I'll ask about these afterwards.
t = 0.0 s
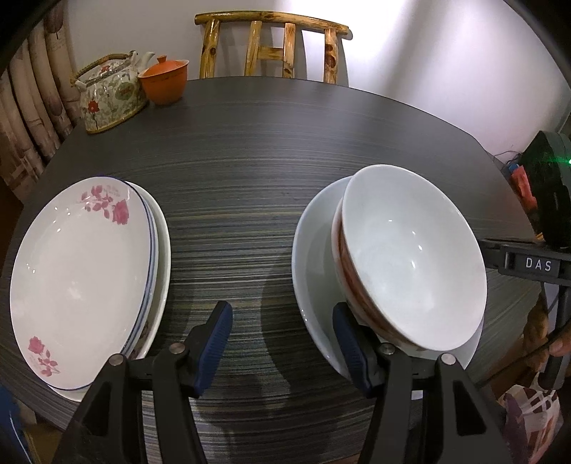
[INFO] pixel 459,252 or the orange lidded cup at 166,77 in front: pixel 459,252
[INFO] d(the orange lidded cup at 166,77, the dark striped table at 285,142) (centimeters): 22.7
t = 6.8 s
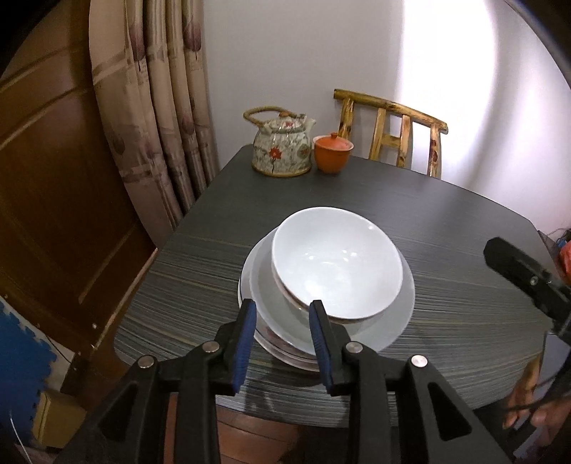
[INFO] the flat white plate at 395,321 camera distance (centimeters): 15.6
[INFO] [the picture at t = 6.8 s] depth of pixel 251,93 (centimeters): 65.9
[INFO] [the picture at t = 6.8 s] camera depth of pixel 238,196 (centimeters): 39.6
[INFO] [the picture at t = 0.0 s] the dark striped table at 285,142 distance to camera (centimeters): 24.5
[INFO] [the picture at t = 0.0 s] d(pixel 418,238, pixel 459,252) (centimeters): 3.5
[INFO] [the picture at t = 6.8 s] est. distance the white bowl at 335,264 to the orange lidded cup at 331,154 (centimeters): 30.9
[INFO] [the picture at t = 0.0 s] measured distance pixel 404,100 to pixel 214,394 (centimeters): 90.8
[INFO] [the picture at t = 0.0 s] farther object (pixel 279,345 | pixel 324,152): pixel 324,152
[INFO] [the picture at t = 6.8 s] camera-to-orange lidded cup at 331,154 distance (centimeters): 41.5
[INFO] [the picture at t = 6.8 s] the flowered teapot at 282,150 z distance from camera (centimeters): 40.6
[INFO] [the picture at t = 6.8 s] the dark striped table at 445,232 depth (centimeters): 35.2
